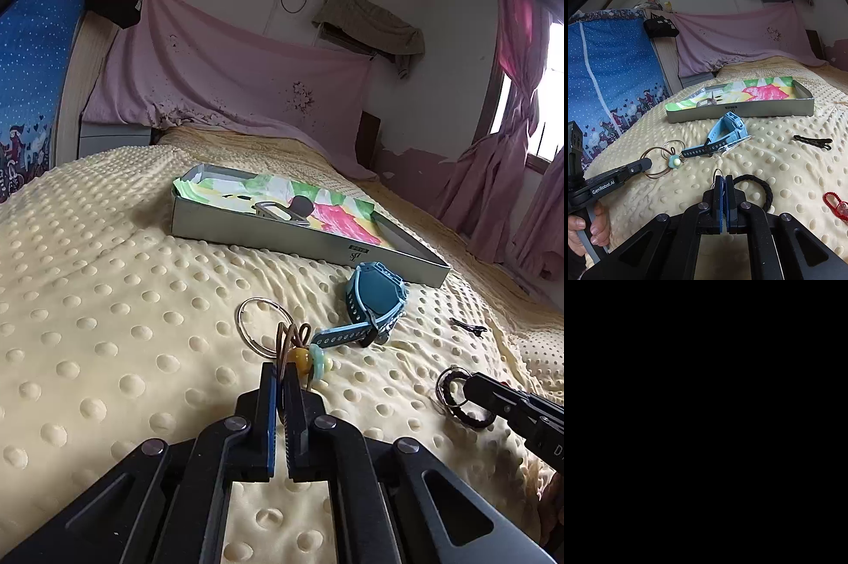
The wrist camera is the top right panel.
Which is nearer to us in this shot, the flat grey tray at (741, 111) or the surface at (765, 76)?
The flat grey tray at (741, 111).
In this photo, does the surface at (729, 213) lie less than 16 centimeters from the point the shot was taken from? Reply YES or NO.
YES.
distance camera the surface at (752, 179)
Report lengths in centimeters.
About 12.8 centimeters.
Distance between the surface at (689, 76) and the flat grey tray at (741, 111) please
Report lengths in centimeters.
About 143.5 centimeters.
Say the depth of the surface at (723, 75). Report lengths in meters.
About 0.990 meters.
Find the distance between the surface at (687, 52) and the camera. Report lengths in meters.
About 1.407 meters.
